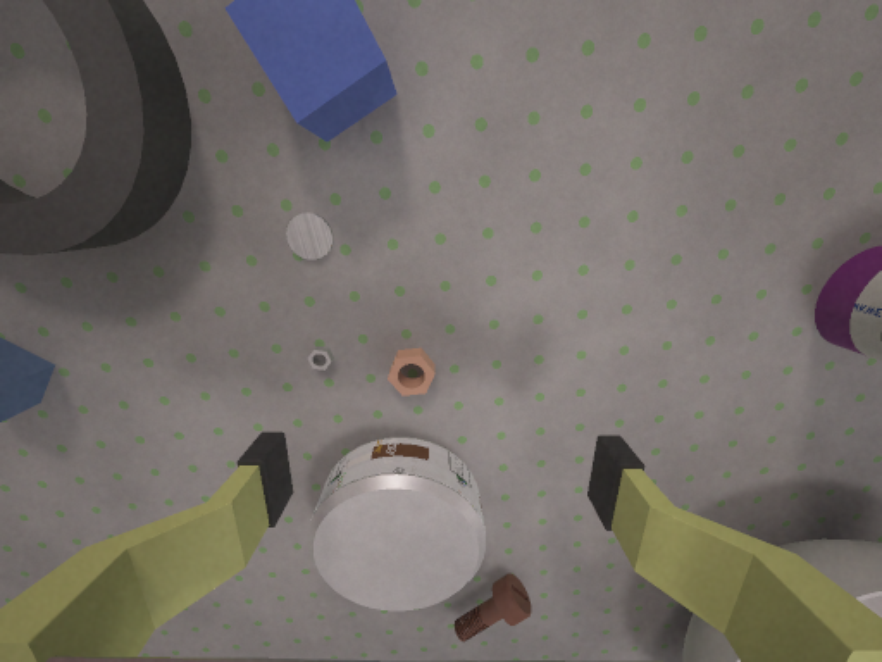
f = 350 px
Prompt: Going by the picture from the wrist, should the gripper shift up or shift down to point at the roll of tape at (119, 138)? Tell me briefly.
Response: Go up to aim at the roll of tape.

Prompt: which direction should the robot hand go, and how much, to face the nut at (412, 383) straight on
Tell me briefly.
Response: 1.4 centimeters left and 0.6 centimeters up, then it's aligned.

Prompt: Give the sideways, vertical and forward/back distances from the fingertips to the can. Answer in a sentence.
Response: The can is 1.9 centimeters left, 5.0 centimeters down and 2.2 centimeters forward.

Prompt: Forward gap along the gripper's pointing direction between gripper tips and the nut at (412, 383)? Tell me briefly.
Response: 5.1 centimeters or so.

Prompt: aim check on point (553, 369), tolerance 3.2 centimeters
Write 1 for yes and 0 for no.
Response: 0

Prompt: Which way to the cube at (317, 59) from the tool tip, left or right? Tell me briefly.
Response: Pretty sure it's left.

